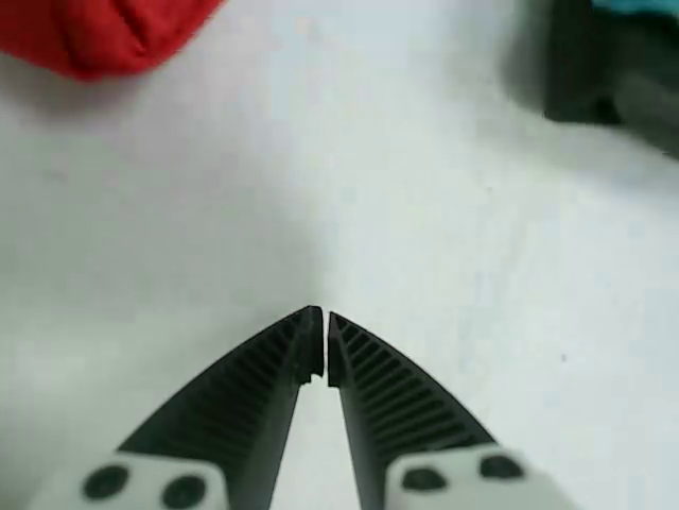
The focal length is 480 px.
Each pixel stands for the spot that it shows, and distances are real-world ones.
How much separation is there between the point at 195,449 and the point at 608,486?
0.467 ft

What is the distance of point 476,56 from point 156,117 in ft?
0.274

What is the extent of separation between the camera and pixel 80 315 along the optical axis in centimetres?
12.4

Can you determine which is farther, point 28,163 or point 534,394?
point 534,394

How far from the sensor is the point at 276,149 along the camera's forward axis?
12.3 cm

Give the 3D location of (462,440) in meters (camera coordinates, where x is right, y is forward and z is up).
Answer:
(0.020, 0.084, -0.032)

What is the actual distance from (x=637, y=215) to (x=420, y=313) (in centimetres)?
7.0

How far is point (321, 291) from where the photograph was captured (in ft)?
0.431

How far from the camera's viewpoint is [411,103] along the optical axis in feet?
0.413

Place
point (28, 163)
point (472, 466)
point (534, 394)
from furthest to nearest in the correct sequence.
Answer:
point (534, 394), point (28, 163), point (472, 466)

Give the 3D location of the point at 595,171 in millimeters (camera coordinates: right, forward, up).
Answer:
(70, 136, 24)

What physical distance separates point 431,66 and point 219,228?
0.070 m

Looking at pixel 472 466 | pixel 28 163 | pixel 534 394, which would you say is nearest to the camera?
pixel 472 466

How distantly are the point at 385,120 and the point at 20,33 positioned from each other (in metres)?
0.087

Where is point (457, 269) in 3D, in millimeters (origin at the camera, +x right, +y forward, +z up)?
(31, 136, -4)

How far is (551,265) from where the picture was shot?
139 mm

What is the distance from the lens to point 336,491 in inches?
5.59

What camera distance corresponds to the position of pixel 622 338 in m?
0.146

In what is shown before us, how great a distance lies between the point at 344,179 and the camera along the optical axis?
12.7 centimetres

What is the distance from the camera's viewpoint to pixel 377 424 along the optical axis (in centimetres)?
8.9

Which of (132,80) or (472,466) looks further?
(132,80)

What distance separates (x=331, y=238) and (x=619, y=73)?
0.253 ft

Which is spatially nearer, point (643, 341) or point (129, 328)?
point (129, 328)
